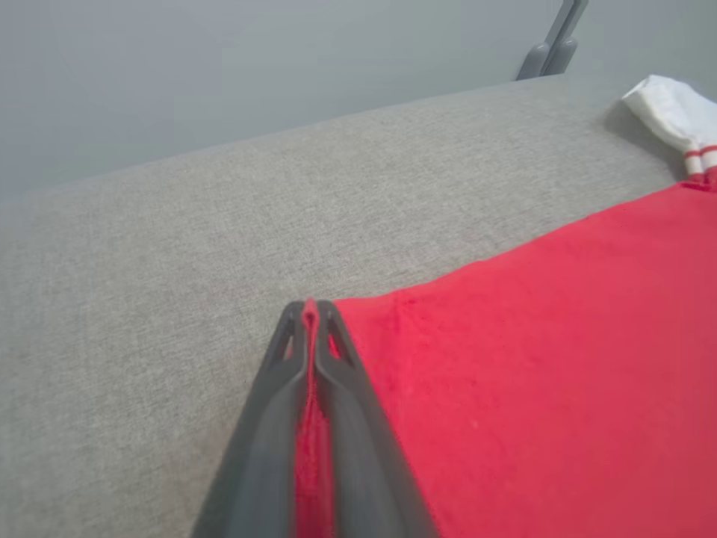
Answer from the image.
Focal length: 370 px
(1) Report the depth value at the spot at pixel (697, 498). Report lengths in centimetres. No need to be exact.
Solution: 12 centimetres
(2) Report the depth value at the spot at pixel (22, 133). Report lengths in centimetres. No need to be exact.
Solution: 36 centimetres
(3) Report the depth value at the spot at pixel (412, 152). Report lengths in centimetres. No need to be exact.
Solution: 22 centimetres
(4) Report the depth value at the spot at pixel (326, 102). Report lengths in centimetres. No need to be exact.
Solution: 53 centimetres
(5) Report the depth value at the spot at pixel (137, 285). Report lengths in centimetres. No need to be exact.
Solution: 15 centimetres
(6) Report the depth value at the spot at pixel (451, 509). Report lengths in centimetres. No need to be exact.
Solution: 11 centimetres
